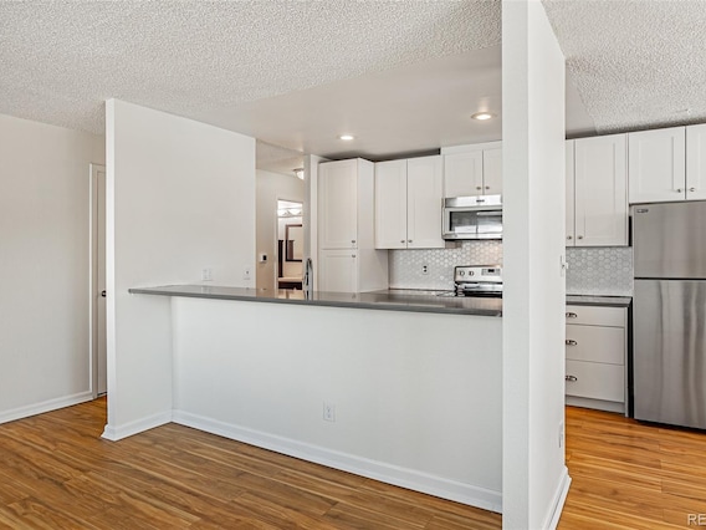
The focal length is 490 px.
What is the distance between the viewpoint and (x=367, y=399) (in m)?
2.66

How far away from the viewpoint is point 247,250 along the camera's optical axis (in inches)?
169

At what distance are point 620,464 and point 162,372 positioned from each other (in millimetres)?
3078

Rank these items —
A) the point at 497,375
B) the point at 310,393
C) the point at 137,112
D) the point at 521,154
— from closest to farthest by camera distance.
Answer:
the point at 521,154, the point at 497,375, the point at 310,393, the point at 137,112

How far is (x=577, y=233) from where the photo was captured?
13.3 ft

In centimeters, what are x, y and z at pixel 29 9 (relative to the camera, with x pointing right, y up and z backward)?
(-138, 109, -213)

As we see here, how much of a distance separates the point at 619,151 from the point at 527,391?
9.55 feet

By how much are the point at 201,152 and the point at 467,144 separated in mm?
2387

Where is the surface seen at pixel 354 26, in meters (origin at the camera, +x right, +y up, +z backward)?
(0.01, 1.10, -2.26)

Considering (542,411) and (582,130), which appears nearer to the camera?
(542,411)

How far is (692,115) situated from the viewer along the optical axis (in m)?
3.49

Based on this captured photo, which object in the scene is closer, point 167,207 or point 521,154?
point 521,154

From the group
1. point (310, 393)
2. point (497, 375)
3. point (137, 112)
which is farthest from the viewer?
point (137, 112)

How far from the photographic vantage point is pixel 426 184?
4.86 meters

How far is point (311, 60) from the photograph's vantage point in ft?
8.68

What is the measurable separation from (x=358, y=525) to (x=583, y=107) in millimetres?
3022

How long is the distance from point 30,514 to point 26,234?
2.23 meters

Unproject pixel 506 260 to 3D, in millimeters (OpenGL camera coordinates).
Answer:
(582, 16, -1828)

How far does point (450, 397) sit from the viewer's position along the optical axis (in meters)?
2.39

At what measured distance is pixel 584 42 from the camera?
2.34 metres

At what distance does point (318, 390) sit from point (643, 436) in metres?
2.27

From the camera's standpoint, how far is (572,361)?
12.8 feet

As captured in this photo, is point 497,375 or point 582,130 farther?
point 582,130
